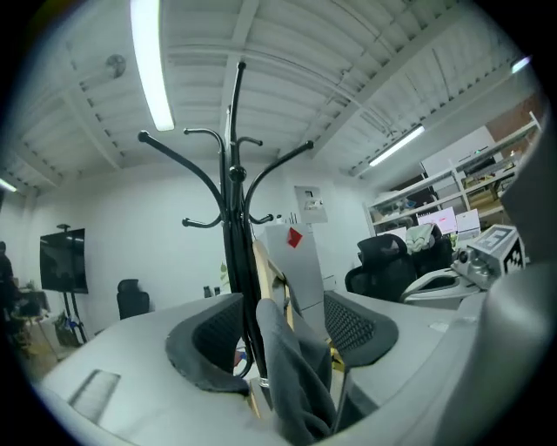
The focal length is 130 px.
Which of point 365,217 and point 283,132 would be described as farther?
point 365,217

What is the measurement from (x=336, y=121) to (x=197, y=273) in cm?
263.5

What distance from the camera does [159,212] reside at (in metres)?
1.243

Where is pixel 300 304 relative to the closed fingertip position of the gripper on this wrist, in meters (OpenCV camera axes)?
(0.167, 0.682, 0.990)

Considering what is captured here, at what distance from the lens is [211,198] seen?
5.050 ft

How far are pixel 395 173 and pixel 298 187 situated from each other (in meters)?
2.544

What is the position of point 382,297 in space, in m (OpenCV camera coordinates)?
(0.537, 0.386, 0.544)

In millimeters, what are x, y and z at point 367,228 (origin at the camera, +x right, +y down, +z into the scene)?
(1848, 75, 2530)

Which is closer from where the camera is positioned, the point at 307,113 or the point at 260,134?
the point at 307,113

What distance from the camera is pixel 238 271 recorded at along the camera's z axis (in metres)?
0.216

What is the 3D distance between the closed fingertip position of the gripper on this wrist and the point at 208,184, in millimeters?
233

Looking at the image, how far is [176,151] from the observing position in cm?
145.8

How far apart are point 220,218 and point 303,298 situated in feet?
3.818

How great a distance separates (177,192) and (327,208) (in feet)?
6.988

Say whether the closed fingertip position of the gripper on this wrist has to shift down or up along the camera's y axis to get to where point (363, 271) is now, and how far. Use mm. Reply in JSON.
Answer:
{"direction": "down", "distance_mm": 193}

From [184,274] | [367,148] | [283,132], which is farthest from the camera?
[367,148]

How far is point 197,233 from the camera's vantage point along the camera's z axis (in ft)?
4.534

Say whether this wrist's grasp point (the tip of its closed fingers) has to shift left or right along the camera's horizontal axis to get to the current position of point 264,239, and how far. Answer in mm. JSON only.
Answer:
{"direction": "left", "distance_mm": 173}

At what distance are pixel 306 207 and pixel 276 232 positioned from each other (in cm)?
80.7

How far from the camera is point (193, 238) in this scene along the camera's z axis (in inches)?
53.24

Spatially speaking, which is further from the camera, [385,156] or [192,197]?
[385,156]

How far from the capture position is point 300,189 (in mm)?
1852

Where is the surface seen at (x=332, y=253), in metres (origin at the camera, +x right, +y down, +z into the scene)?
(0.735, 0.415, 1.794)

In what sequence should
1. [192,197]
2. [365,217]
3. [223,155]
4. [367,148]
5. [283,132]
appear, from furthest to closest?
[365,217]
[367,148]
[283,132]
[192,197]
[223,155]

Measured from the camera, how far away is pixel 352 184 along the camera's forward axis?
2740 millimetres

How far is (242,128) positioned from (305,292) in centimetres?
207.8

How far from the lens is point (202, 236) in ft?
4.581
